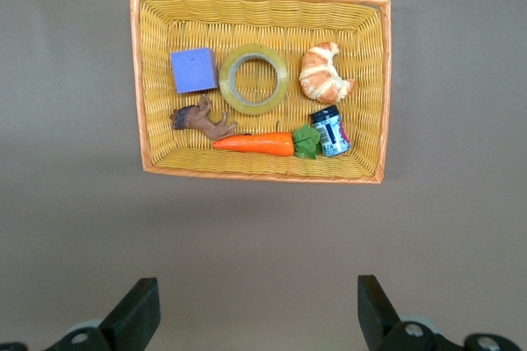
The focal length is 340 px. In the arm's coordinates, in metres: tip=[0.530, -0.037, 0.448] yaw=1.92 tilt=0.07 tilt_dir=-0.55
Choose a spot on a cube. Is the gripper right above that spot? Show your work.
Cube: pixel (195, 72)
Spot straight below the gripper: (286, 154)
Offset right in the picture ~ -0.140 m
Offset up in the picture ~ 0.137 m
Picture right, in the arm's axes = (cos(yaw), sin(yaw)) = (cos(1.92), sin(1.92)) = (-0.342, 0.940)
Picture up, in the arm's axes = (-sin(yaw), cos(yaw)) = (-0.940, -0.342)
Move = offset right * picture right + offset up * picture up = -0.140 * (-0.342, 0.940) + 0.137 * (-0.940, -0.342) = (-0.081, -0.178) m
Target = tip + move = (0.530, -0.037) + (-0.081, -0.178) = (0.449, -0.215) m
Distance to move = sqrt((-0.081)**2 + (-0.178)**2) = 0.196 m
Lined up (within 0.02 m)? 0.196 >= 0.02, so no
